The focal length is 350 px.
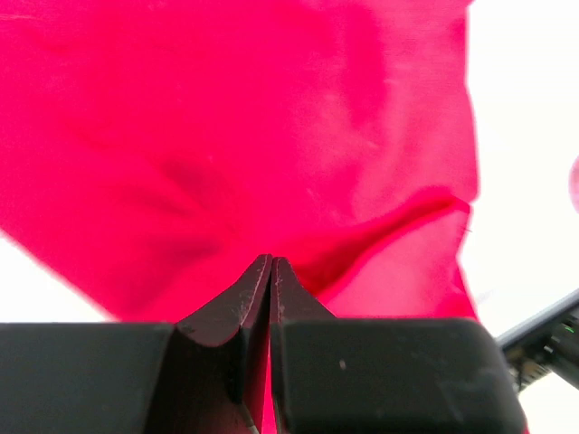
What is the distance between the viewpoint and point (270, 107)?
16.1cm

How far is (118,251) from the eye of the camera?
15.4 centimetres

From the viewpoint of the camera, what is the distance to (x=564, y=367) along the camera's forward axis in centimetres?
37.9

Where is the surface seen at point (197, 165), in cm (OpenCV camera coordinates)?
(-3.9, -2.6, 15.7)

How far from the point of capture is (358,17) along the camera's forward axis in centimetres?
16.2

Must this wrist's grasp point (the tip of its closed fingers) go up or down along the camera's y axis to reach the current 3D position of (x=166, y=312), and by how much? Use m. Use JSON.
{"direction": "down", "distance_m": 0.026}

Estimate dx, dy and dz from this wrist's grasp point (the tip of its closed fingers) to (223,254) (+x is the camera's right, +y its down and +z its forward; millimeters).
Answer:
(-25, -1, 24)

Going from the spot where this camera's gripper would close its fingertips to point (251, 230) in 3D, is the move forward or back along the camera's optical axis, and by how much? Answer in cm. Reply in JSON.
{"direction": "forward", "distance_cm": 2.8}

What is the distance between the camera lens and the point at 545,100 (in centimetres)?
23.9

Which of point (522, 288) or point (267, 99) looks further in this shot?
point (522, 288)

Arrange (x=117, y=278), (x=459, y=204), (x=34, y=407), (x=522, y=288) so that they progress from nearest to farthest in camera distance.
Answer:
(x=34, y=407) < (x=117, y=278) < (x=459, y=204) < (x=522, y=288)

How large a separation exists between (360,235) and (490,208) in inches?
4.94

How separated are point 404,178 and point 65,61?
0.171 m

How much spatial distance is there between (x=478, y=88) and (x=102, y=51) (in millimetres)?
201

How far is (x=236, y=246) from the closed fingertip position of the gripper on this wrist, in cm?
3.3

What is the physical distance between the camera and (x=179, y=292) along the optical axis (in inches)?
6.68

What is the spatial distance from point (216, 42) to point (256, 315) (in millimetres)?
113

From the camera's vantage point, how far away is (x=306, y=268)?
0.640 ft

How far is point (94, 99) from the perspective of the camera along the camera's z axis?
13.3cm

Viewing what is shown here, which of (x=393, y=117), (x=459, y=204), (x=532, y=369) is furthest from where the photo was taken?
(x=532, y=369)

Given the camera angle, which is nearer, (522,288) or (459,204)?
(459,204)

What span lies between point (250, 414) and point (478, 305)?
0.298 metres

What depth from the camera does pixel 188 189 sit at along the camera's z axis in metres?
0.160

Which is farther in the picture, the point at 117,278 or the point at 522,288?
the point at 522,288

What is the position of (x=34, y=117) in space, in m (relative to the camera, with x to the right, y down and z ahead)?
(-0.091, -0.038, 0.127)

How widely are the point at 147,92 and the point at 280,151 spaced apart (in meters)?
0.063

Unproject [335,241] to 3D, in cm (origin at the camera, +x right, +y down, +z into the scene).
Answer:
(2.7, 1.1, 19.7)
